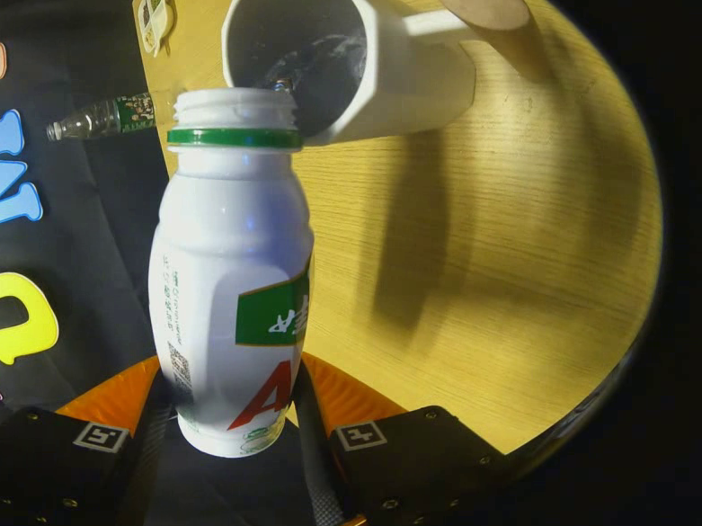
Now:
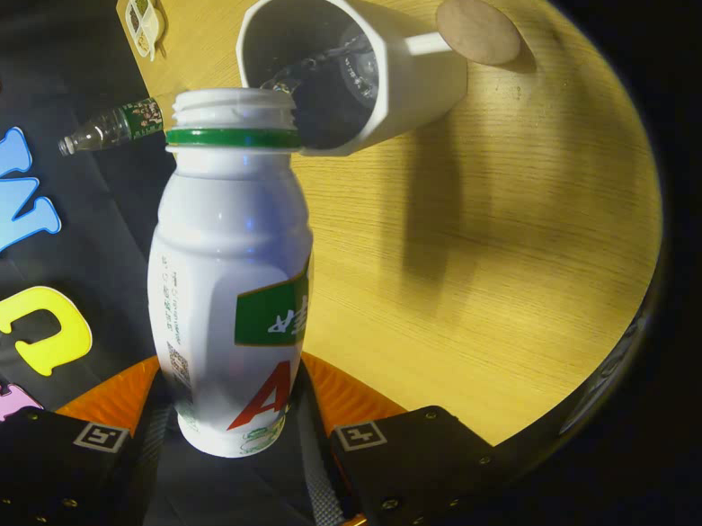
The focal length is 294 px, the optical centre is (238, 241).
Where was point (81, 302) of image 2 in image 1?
[51, 294]
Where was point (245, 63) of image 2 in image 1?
[229, 48]
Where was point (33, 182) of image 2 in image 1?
[21, 166]
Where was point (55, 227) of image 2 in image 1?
[36, 214]
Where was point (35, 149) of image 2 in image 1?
[28, 134]
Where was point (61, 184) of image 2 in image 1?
[48, 172]
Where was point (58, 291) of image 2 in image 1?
[30, 280]
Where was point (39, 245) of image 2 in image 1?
[17, 231]
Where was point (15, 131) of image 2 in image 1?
[13, 114]
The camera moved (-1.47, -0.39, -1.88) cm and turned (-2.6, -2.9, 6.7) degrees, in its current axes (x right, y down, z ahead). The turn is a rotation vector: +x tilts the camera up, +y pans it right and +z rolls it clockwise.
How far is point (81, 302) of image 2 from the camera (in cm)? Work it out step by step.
In image 1: (51, 294)
Lens distortion: too large to triangulate
Depth ≈ 72.0 cm
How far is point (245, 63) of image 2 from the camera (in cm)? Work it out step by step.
In image 1: (229, 48)
Lens distortion: too large to triangulate
Depth ≈ 11.4 cm
